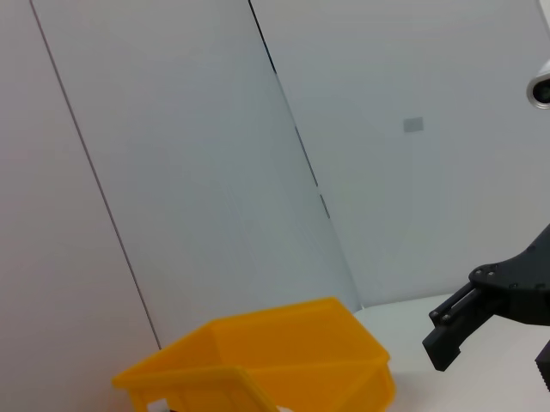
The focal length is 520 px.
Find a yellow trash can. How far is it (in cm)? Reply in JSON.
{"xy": [304, 356], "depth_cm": 52.2}
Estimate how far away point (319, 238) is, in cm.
88.5
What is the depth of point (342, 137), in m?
0.868
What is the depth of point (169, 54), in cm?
75.1
